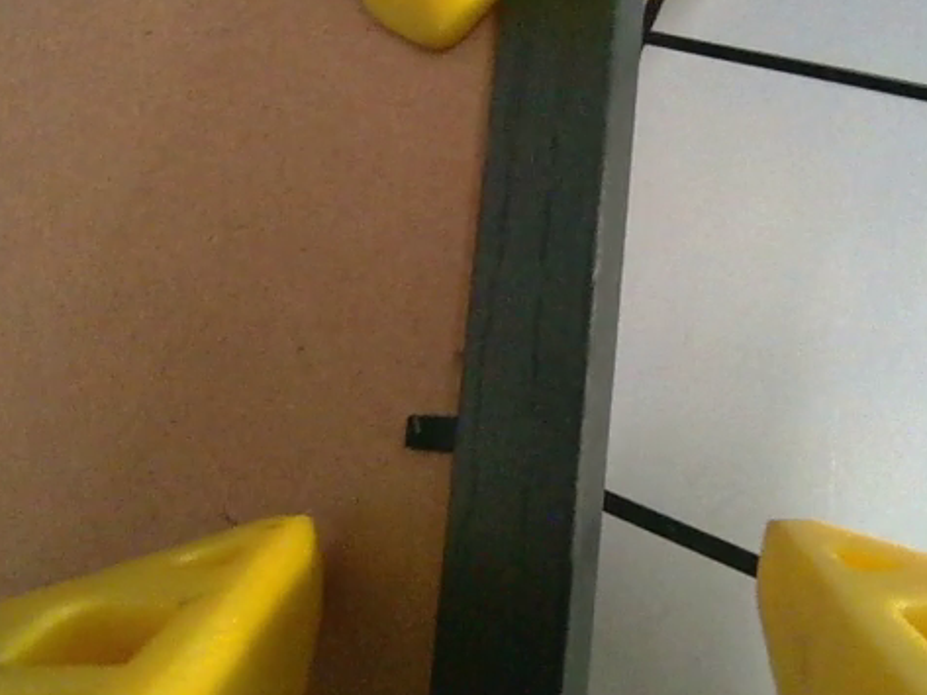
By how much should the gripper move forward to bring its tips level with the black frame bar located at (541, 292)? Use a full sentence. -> In the pointing direction, the distance still to close between the jaws and the black frame bar located at (541, 292) is 0.4 in.
